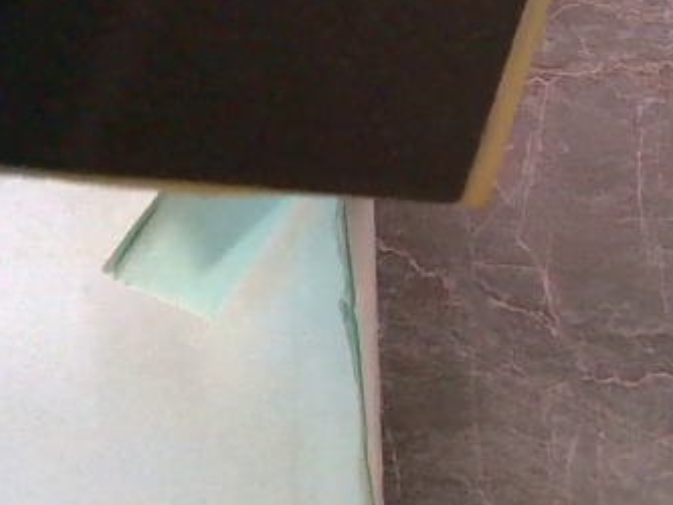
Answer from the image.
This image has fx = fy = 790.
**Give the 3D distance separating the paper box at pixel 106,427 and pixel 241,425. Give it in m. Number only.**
0.028

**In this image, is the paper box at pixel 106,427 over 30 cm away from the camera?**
Nope

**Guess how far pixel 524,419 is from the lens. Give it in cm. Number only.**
15.6

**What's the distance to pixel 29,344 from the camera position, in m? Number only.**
0.168

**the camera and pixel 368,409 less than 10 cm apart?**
Nope

